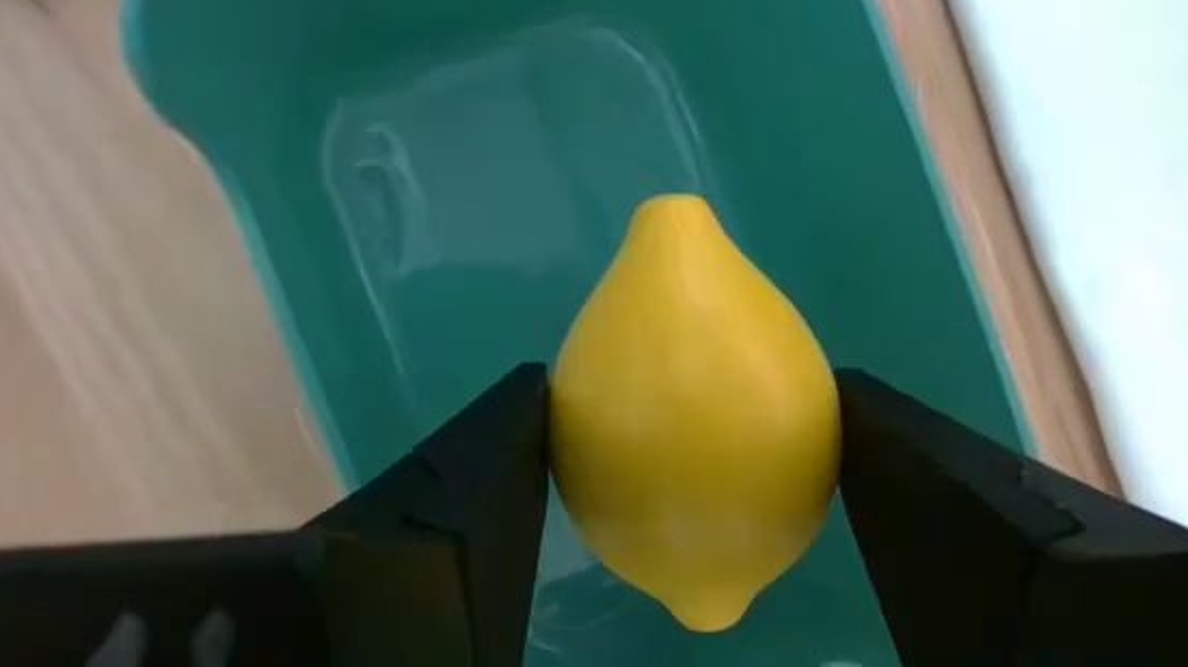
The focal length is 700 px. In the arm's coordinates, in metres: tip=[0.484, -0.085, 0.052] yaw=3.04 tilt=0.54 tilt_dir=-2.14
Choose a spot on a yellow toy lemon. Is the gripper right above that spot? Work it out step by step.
Yellow toy lemon: pixel (694, 404)
Going straight down, the gripper lands at: (707, 407)
Error right in the picture ≈ -0.007 m
Error up in the picture ≈ 0.001 m
Picture right, in the arm's axes = (cos(yaw), sin(yaw)) = (cos(3.04), sin(3.04)) = (-0.995, 0.101)
Picture up, in the arm's axes = (-sin(yaw), cos(yaw)) = (-0.101, -0.995)
Move = error right * picture right + error up * picture up = -0.007 * (-0.995, 0.101) + 0.001 * (-0.101, -0.995) = (0.007, -0.002) m
Goal = tip + move = (0.484, -0.085) + (0.007, -0.002) = (0.491, -0.087) m
Distance to move = sqrt(0.007^2 + (-0.002)^2) = 0.007 m
Lined up (within 0.02 m)? 0.007 < 0.02, so yes
